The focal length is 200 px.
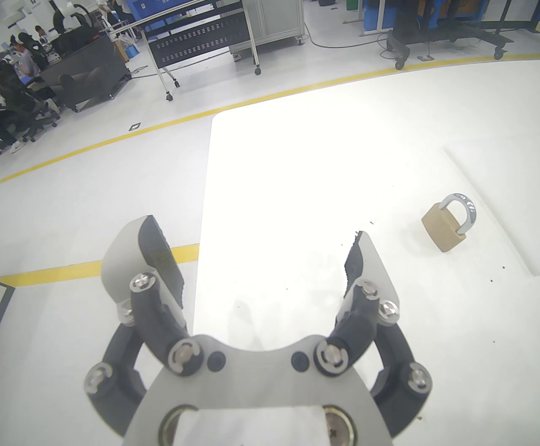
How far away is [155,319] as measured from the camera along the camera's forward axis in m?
0.068

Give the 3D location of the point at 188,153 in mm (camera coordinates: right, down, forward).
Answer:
(-582, -554, 1589)

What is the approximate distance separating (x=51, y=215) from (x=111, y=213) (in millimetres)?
670

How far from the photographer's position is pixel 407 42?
171.4 cm

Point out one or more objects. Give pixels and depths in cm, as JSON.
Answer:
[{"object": "padlock", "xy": [444, 227], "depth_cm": 20.2}]

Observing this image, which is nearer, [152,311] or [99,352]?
[152,311]

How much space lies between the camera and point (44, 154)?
2.243m

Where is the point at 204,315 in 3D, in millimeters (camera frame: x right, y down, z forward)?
(-66, 106, 230)

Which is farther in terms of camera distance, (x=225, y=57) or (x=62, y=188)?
(x=225, y=57)

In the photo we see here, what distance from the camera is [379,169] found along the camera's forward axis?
0.287 metres

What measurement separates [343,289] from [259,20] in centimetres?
324.4

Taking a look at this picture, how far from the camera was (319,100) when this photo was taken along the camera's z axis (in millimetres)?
404

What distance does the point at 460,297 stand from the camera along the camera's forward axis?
0.616ft

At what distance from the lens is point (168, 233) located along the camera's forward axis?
1.188 meters

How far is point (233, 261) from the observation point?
258 mm

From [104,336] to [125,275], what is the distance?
3.935 ft

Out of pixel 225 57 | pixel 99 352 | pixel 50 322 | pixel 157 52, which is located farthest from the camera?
pixel 225 57

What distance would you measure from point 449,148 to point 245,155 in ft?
1.037
